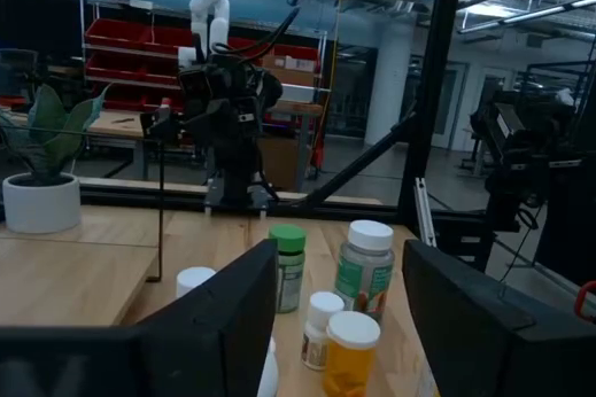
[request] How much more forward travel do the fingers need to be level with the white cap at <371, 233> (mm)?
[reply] 272 millimetres
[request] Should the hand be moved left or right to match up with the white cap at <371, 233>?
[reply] Right
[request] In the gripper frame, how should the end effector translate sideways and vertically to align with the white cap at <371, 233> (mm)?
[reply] 52 millimetres right, 123 millimetres down
